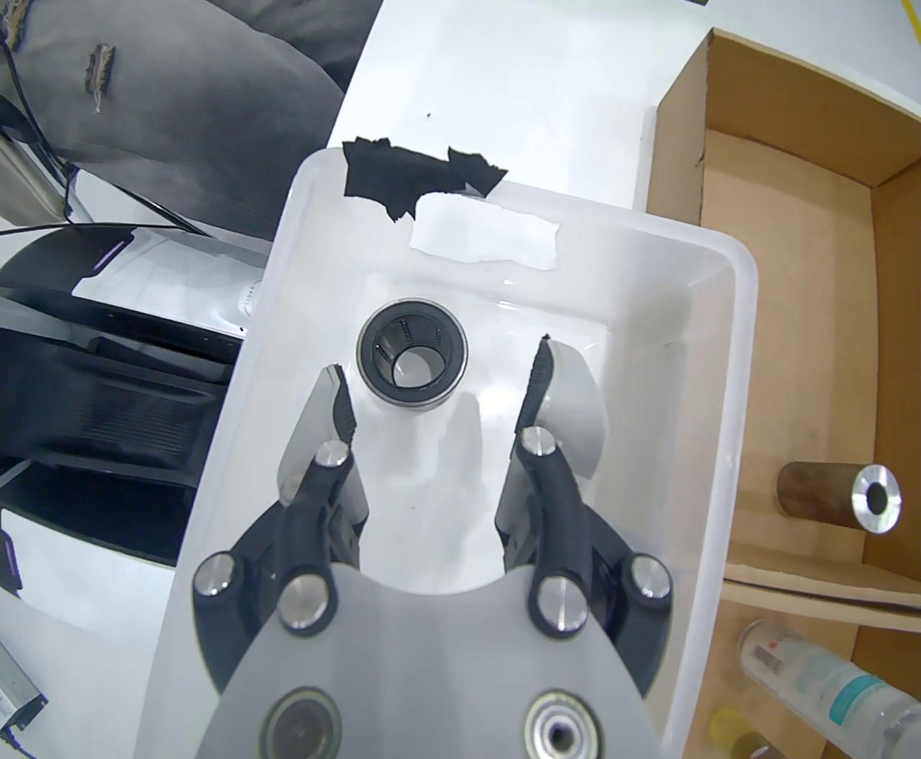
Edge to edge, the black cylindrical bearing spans 50 mm.
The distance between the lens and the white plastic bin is 182 mm.
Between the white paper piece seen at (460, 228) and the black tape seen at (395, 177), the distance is 39 mm.
